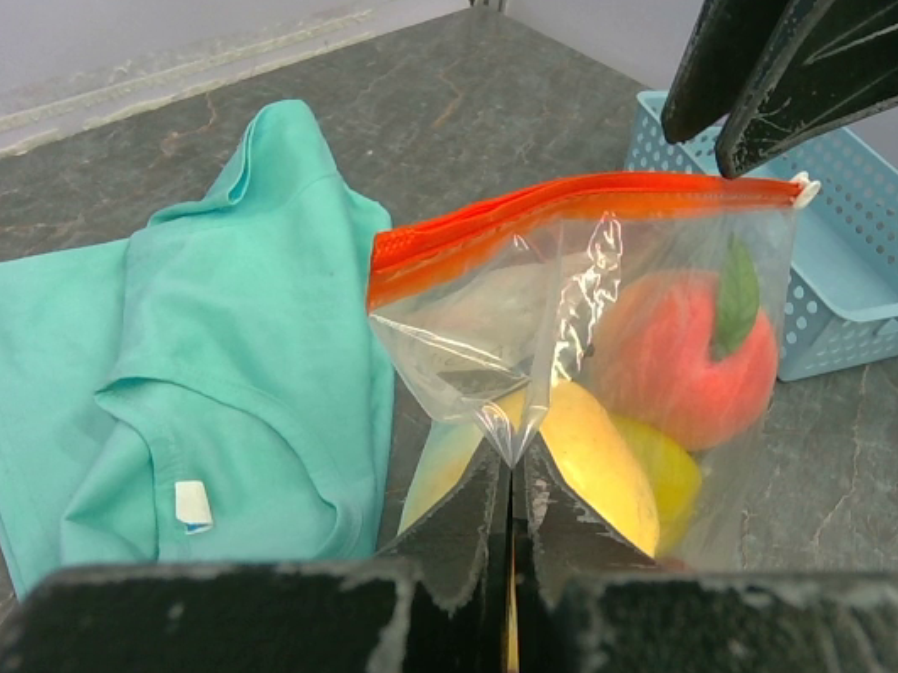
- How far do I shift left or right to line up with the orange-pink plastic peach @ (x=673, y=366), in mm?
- right: 58 millimeters
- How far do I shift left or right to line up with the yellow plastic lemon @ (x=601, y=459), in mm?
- right: 26 millimeters
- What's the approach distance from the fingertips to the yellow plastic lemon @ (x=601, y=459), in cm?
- 2.0 centimeters
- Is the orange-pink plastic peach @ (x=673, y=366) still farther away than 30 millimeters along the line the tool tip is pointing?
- yes
